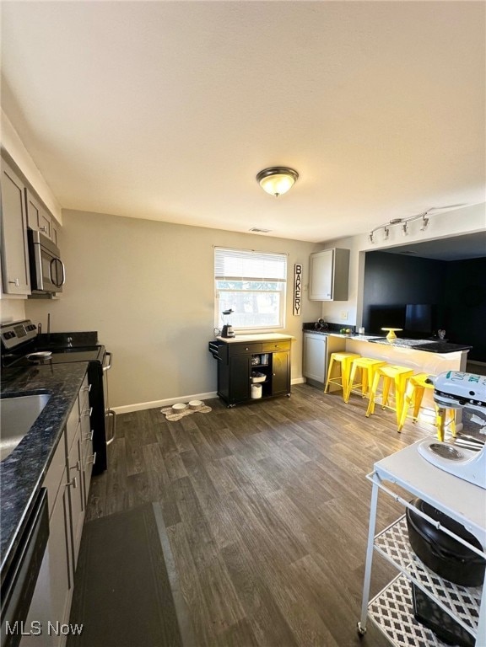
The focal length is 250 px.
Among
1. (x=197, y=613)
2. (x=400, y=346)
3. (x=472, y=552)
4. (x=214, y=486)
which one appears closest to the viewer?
(x=472, y=552)

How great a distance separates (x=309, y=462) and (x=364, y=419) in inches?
48.8

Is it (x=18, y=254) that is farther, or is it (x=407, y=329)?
(x=407, y=329)

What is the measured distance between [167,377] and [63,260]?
186 centimetres

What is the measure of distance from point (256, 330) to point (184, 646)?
328cm

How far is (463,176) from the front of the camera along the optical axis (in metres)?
2.04

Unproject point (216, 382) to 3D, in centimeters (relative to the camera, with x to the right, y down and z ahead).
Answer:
(-40, 88, 380)

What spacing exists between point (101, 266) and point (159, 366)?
143 centimetres

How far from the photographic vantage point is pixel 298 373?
451 cm

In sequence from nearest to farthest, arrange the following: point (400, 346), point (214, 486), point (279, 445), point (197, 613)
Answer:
point (197, 613) → point (214, 486) → point (279, 445) → point (400, 346)

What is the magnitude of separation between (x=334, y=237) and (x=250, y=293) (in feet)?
5.51

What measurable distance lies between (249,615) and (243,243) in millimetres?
3691

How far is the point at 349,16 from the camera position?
903 millimetres

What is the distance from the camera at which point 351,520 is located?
1.71 metres

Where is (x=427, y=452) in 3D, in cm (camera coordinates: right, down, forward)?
(80, 56, 110)

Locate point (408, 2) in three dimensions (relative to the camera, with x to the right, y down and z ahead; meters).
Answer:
(0.56, -1.08, 0.86)

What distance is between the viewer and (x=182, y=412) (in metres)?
3.29

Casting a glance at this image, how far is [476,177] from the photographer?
2.05 metres

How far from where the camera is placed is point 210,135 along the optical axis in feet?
5.13

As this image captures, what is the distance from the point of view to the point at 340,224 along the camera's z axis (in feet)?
11.1

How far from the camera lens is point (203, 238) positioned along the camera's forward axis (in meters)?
3.56

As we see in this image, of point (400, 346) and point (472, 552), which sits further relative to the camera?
point (400, 346)

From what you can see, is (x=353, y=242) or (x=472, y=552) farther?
(x=353, y=242)
